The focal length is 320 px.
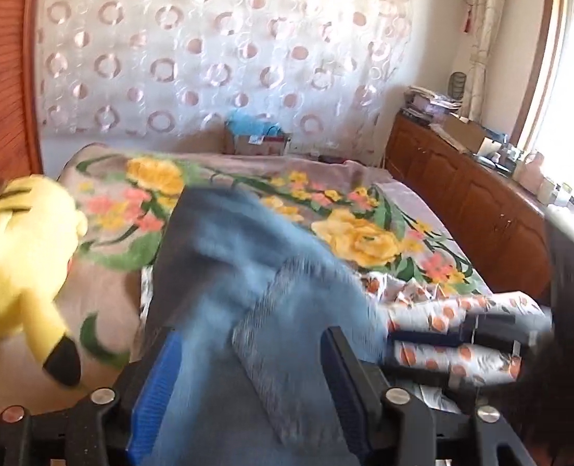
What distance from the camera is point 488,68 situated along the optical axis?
1.656 metres

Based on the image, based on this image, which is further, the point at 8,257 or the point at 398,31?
the point at 398,31

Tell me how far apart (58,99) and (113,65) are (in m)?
0.368

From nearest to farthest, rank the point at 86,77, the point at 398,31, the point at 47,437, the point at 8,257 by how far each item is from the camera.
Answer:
the point at 47,437 < the point at 8,257 < the point at 86,77 < the point at 398,31

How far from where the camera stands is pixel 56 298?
1.526 ft

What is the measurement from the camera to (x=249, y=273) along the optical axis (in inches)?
7.98

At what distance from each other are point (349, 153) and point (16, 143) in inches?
74.57

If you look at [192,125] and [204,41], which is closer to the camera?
[204,41]

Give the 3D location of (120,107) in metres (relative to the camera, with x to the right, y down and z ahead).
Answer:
(-0.895, -0.720, 1.520)

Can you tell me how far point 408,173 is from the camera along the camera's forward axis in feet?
6.577

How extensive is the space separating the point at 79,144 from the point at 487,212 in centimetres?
227.5

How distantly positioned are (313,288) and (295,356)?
0.054 m

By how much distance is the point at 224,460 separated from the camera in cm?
11.9

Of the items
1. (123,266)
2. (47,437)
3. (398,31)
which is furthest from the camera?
(398,31)

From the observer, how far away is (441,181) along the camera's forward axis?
175.2cm

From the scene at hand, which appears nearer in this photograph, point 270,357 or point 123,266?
point 270,357

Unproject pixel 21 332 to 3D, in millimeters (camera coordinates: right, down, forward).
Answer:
(-439, 159, 381)

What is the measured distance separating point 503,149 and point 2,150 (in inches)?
88.87

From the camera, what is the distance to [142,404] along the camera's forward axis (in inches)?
2.73

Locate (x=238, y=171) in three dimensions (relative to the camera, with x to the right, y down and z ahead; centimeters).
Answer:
(-17.1, -22.2, 114.0)

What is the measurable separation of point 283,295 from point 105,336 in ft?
1.347

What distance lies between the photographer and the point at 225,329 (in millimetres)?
175

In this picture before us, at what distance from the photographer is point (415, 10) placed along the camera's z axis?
1630mm
